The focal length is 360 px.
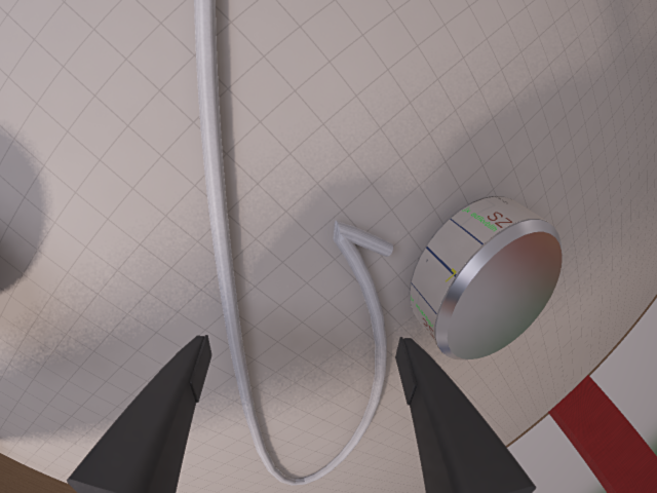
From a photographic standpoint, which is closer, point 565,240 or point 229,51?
point 229,51

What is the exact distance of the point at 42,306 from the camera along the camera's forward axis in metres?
0.122

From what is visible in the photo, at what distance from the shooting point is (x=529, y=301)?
166 mm

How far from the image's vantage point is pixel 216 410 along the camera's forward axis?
186 millimetres

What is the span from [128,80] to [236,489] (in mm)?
308

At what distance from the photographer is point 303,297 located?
6.39 inches

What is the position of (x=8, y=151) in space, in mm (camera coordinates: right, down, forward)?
(-116, -36, 89)

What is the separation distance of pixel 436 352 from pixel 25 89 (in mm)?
256

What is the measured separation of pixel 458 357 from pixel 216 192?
141mm

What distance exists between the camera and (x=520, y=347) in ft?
0.864

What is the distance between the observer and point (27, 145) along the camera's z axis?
3.59 inches

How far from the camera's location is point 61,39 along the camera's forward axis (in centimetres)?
7.9

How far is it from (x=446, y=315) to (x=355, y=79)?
0.104 m

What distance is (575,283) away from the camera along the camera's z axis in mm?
248

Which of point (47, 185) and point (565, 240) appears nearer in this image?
point (47, 185)

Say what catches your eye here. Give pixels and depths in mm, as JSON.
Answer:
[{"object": "can", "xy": [485, 276], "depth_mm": 143}]

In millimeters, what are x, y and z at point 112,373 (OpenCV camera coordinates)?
(-110, 66, 151)

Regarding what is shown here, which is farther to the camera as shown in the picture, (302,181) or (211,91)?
(302,181)
